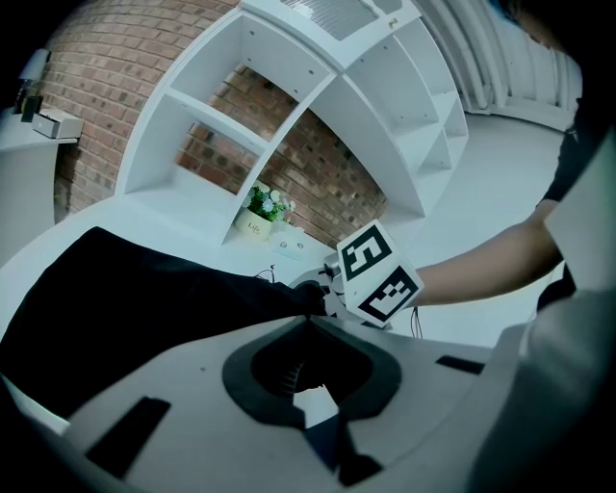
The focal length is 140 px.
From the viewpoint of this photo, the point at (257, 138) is 24.2 cm away.
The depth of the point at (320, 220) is 74.9 cm.
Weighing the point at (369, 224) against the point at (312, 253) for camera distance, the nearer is the point at (369, 224).
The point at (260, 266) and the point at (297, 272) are 14.7 cm apart.
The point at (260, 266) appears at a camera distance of 36.5 cm.
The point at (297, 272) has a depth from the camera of 47.4 cm.
